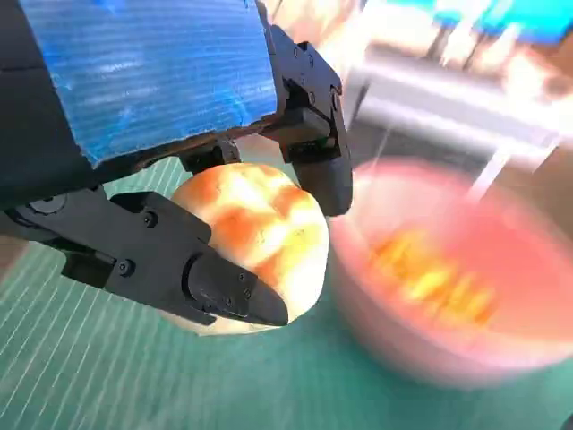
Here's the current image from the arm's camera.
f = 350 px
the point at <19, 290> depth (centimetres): 25.5
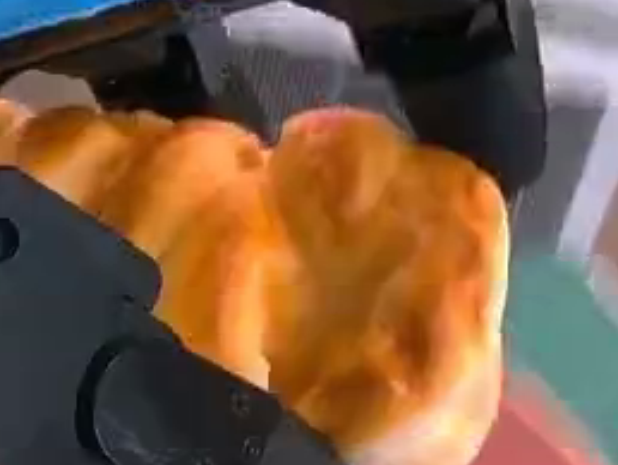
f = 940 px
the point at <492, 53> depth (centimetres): 13.2
